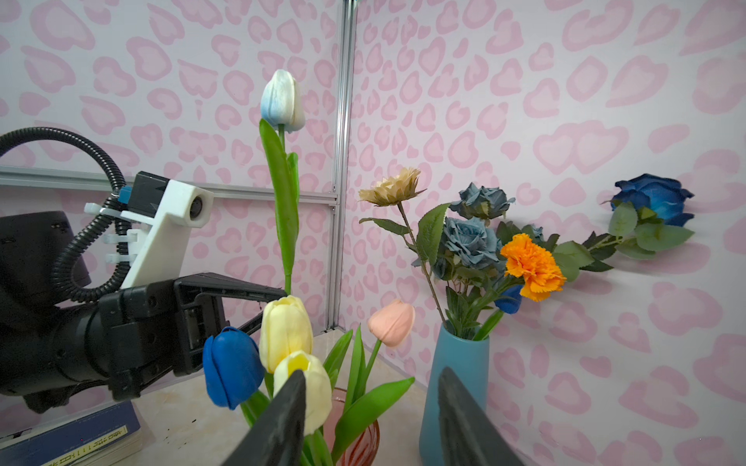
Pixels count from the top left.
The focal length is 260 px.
**If the pink tulip at 389,324 and the cream tulip at 322,399 were towed in a line straight toward the camera, would the cream tulip at 322,399 be in front?**
yes

**If you ran a tape measure from the lens to each object, which of the pink tulip at 389,324 or the yellow tulip at 286,337 would give the smaller reading?**
the yellow tulip

